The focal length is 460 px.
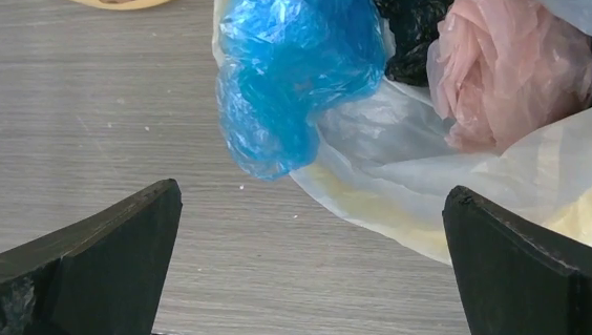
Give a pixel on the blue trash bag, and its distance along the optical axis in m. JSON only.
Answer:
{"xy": [298, 62], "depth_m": 0.247}

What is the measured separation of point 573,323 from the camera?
0.07 m

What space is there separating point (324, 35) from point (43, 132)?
0.29m

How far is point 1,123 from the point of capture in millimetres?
413

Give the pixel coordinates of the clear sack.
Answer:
(509,184)

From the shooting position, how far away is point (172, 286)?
0.39 meters

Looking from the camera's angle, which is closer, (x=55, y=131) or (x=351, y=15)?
(x=351, y=15)

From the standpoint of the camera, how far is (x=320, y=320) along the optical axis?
366 mm

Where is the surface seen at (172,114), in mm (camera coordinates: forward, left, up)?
(379, 101, 44)

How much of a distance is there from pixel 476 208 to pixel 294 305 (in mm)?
273

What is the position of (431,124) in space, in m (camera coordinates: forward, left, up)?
(0.323, -0.099, 0.031)

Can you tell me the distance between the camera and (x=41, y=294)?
0.08 m

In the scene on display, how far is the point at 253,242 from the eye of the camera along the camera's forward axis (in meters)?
0.37

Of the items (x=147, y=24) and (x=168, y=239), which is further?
(x=147, y=24)

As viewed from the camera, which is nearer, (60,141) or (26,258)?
(26,258)

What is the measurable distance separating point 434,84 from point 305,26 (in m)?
0.08

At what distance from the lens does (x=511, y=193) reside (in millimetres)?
219

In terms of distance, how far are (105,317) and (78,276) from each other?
1.7 cm

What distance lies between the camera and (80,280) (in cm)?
9.3
